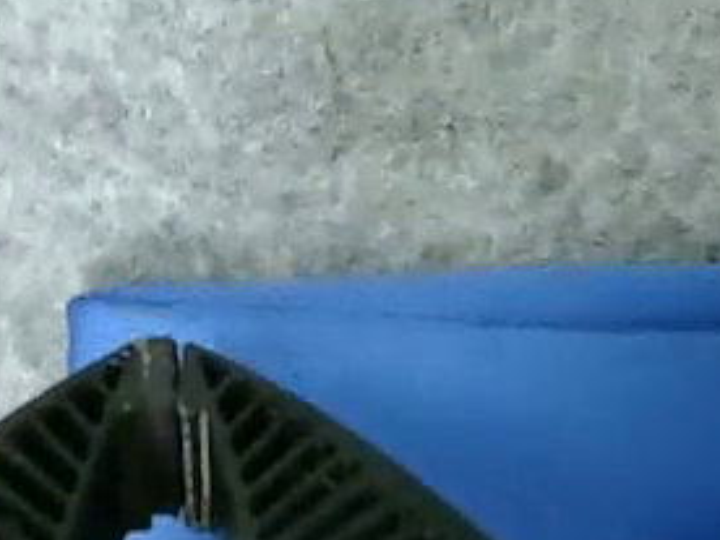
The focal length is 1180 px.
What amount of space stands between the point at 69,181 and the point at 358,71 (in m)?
0.040

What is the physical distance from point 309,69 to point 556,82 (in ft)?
0.106

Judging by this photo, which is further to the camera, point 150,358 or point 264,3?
point 264,3

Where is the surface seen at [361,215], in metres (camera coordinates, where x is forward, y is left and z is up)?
(0.158, 0.000, 0.007)

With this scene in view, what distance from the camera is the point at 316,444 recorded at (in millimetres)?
108

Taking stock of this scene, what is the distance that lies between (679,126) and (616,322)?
0.090 ft

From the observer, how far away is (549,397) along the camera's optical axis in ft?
0.508

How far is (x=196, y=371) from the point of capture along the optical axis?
12.1 cm

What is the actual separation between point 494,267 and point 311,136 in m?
0.031

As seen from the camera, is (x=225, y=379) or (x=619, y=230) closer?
(x=225, y=379)

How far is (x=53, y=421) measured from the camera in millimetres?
113

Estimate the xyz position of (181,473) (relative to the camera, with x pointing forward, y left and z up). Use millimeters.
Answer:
(118, 18, -20)

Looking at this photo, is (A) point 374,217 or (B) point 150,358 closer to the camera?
(B) point 150,358

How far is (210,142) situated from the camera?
0.150m

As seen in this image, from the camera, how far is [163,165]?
0.494ft

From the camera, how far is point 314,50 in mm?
148

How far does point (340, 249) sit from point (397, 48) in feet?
0.091

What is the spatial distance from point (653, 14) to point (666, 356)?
0.142 feet

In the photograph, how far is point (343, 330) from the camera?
15.2cm

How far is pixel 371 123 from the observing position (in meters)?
0.153

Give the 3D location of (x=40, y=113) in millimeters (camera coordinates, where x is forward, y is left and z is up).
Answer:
(145, 40, 20)
